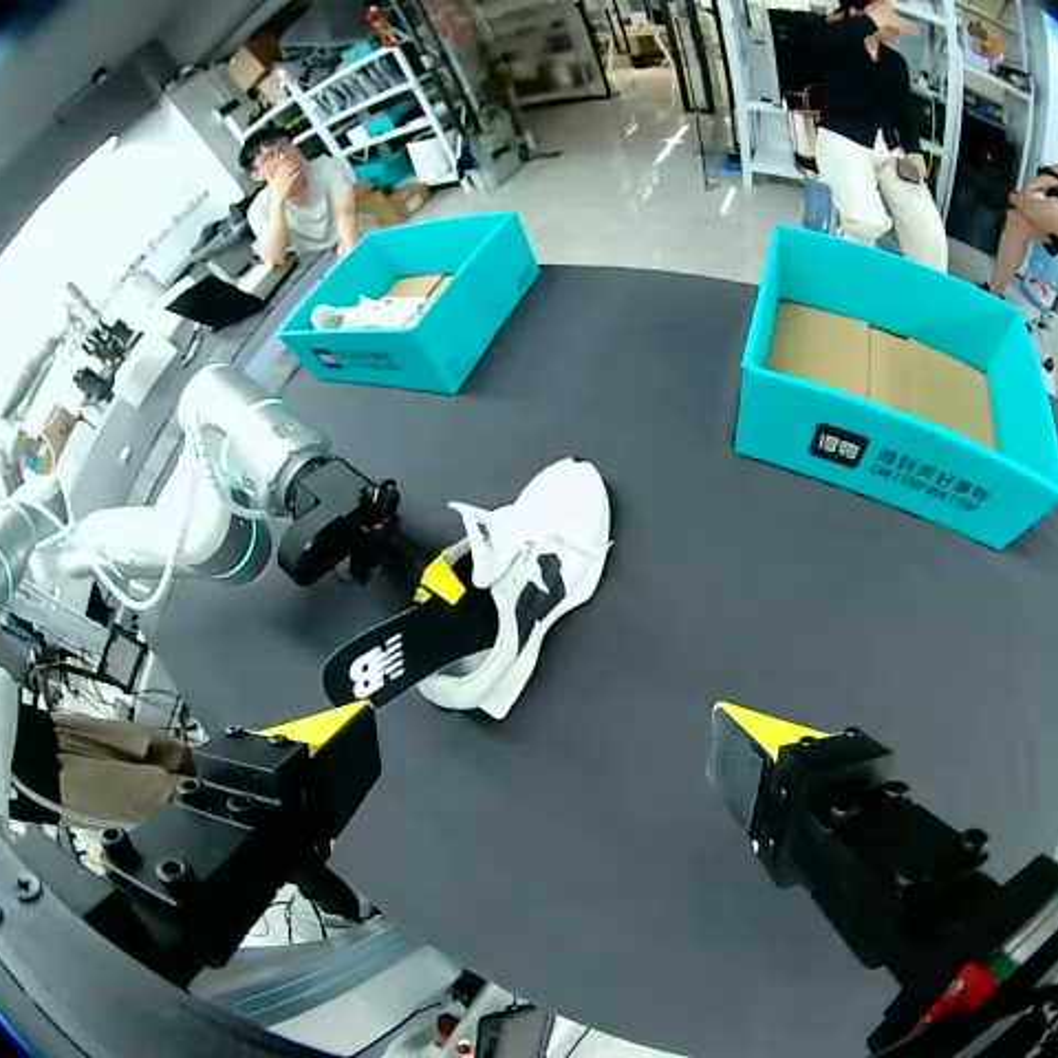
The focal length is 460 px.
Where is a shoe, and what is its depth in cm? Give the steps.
Pixel: (538, 549)
Endpoints: (497, 717), (539, 474)
Span in pixels = sqrt((539 - 497)^2 + (717 - 474)^2) = 247 px
Actual span: about 25.7 cm
Distance = focal length * actual span / span in pixels = 460 * 25.7 / 247 = 47.9 cm
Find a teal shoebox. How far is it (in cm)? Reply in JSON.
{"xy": [483, 254], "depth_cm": 58.3}
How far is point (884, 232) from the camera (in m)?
0.943
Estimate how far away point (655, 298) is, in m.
0.620
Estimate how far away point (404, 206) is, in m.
2.759
